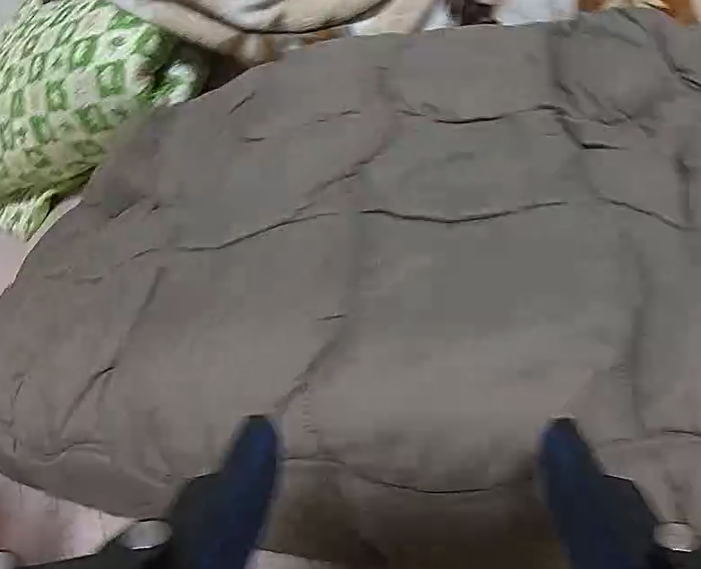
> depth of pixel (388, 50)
30.5 cm or so.
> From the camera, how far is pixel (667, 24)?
25.9 cm.
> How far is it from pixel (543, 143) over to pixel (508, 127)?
Estimated: 2.2 cm.
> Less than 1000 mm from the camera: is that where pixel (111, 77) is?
Yes.
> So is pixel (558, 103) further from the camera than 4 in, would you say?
Yes.
